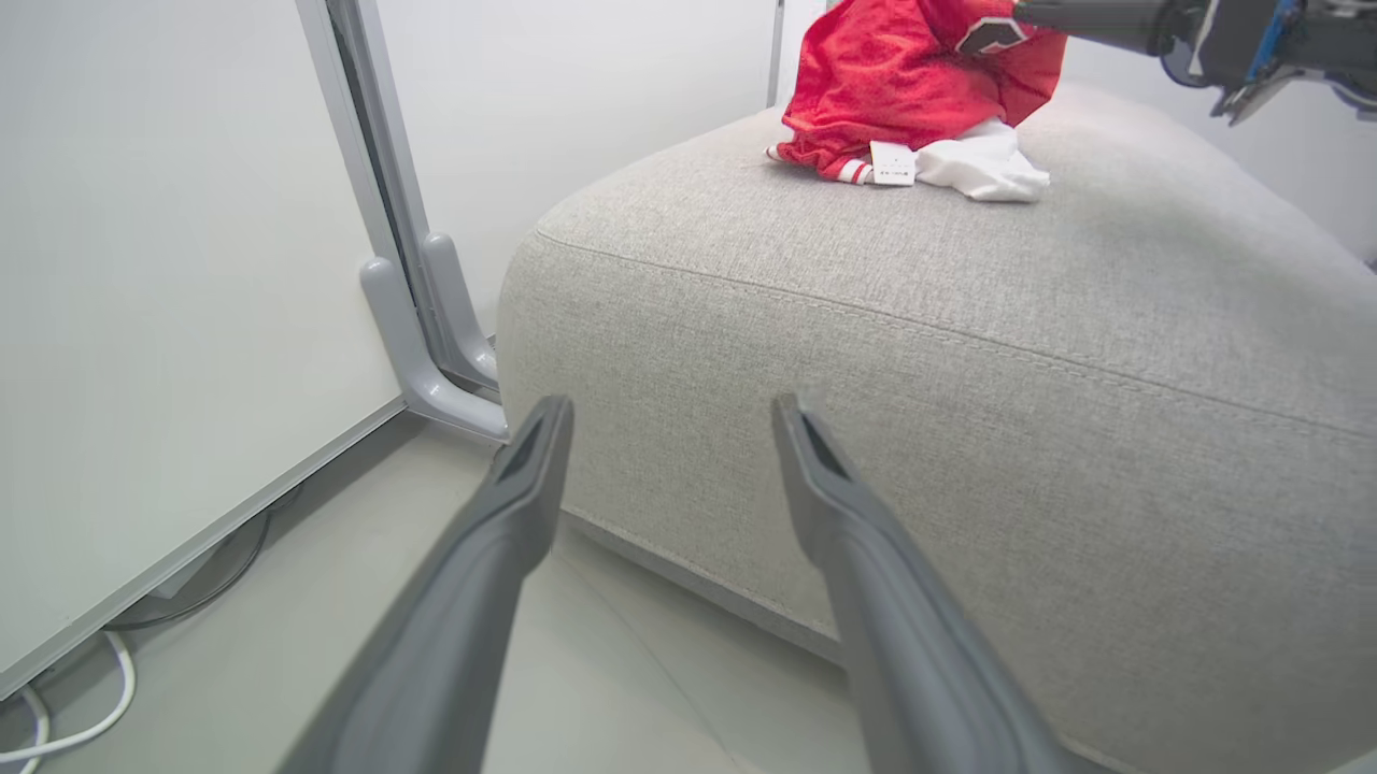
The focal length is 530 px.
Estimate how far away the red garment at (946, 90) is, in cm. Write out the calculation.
Real span ≈ 16.6 cm
Opposite edges: (796, 90), (1052, 90)
Span in the image = 1052 - 796 = 256 px
Distance = focal length * real span / span in the image = 530 * 16.6 / 256 = 34.4 cm
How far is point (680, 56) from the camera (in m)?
0.944
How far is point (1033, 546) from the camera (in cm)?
23.9
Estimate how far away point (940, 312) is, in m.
0.247
